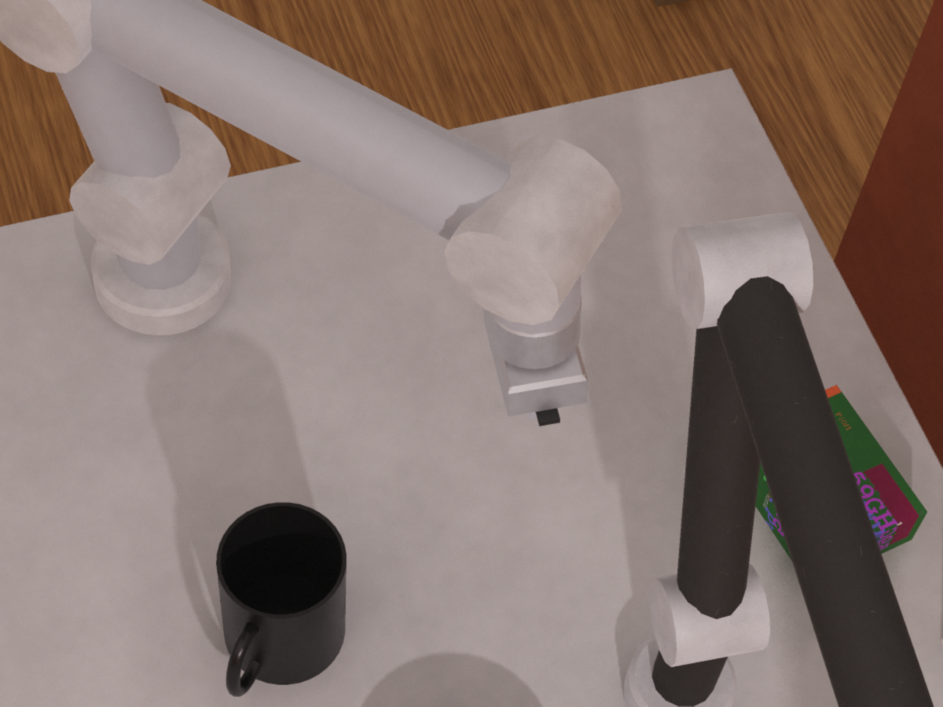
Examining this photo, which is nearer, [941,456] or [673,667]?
[673,667]

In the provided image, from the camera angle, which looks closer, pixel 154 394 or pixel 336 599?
pixel 336 599

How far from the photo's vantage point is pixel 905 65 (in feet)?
9.22

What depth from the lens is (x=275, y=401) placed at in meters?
1.49

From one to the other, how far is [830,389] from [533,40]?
1416 mm

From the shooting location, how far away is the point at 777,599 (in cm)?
142.6

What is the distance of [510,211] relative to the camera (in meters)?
1.20

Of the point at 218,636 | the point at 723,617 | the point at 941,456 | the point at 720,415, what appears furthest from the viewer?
the point at 941,456

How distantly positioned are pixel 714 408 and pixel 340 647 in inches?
15.57

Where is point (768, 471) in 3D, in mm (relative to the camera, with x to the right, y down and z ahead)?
(161, 64, 1019)

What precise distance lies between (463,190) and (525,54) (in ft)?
5.22

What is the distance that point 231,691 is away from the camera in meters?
1.30

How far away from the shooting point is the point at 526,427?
4.903 feet

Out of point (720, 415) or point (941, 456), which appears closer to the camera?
point (720, 415)

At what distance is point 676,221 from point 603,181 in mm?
395

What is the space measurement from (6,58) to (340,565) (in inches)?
63.12

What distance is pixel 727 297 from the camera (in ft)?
3.46

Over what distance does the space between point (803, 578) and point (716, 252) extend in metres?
0.19

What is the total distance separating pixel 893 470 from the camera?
144.0 centimetres

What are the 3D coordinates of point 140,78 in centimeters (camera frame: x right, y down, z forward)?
(-23.6, -19.6, 134.0)

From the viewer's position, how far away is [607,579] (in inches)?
56.14

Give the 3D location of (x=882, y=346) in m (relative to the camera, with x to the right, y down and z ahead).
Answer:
(0.444, -0.008, 2.033)

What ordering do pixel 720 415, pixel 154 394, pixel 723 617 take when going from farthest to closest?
1. pixel 154 394
2. pixel 723 617
3. pixel 720 415
